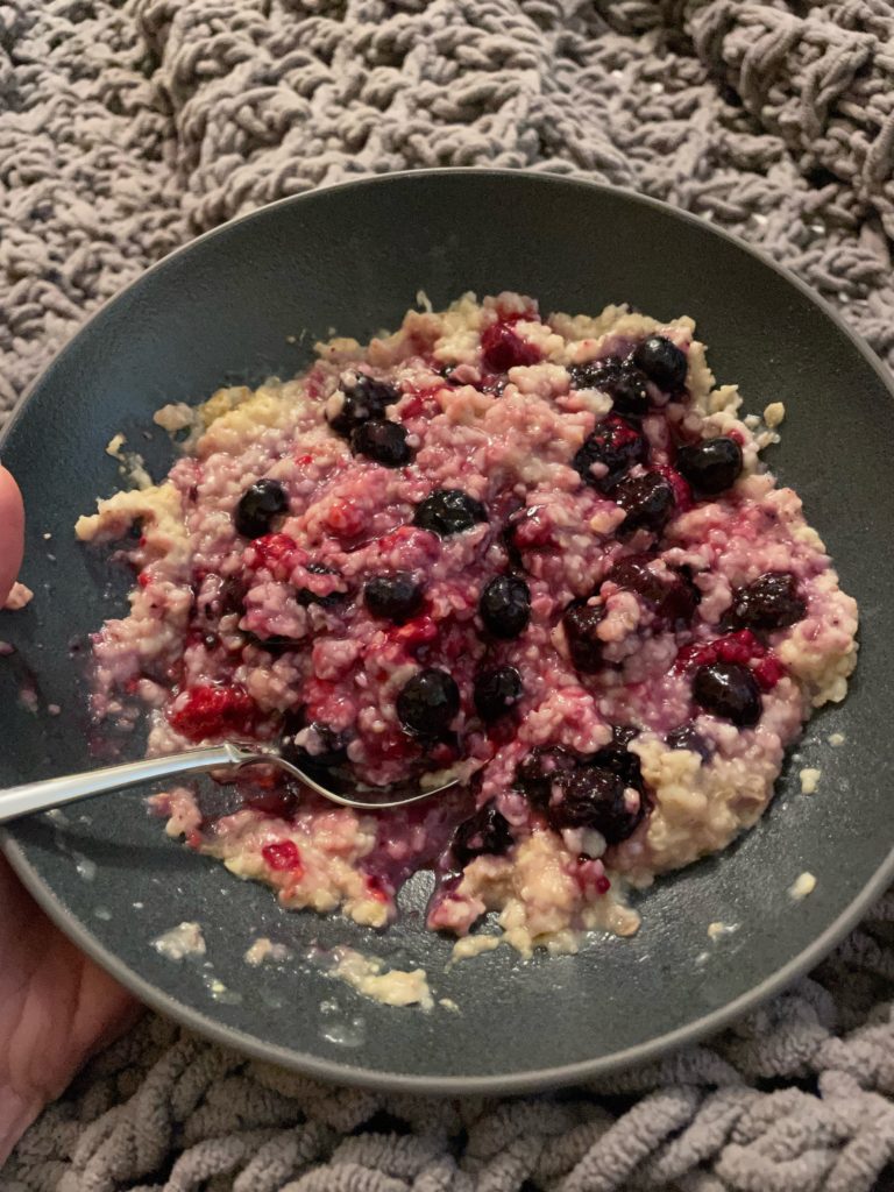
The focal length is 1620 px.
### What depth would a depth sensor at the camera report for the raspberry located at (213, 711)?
0.385 m

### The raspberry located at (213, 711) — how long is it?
0.021 m

